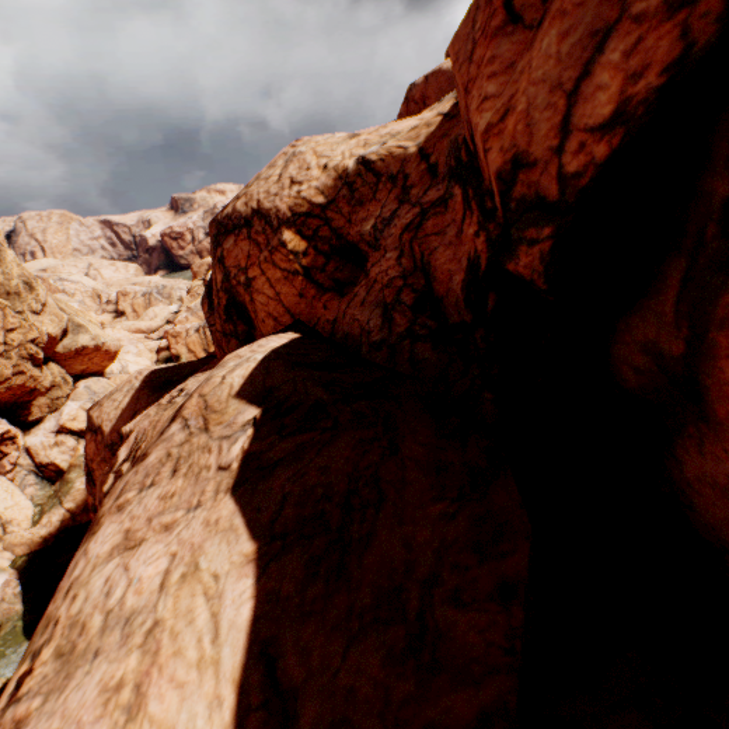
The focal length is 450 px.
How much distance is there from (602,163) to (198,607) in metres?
8.39

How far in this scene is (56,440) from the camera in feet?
128

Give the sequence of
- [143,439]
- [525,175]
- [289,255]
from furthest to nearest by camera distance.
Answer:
[289,255]
[143,439]
[525,175]

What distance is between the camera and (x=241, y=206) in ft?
52.7

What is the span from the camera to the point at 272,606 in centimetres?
608

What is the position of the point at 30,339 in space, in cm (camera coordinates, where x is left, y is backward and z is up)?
(2869, -3654, 211)

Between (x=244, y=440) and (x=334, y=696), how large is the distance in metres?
4.81

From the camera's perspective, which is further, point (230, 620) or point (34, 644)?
point (34, 644)

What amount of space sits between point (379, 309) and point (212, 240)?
31.2 feet

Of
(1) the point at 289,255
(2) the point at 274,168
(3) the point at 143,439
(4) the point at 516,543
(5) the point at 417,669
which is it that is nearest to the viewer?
(5) the point at 417,669

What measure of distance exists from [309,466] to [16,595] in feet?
108

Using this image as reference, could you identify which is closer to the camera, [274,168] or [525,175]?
[525,175]

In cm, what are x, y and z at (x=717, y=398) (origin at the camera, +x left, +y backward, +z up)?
(-468, -633, -46)

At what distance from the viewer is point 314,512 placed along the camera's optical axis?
23.3 ft

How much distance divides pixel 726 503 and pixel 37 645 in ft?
35.3

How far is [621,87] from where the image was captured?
18.9 feet

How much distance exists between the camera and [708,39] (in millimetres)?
5219

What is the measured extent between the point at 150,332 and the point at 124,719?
64243 mm

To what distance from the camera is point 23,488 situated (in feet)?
123

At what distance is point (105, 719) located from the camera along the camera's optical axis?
18.1ft

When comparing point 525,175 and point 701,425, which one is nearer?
point 701,425

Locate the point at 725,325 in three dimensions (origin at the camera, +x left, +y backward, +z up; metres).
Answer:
(-4.56, -6.02, 0.49)

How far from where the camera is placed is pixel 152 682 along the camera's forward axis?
5735 millimetres
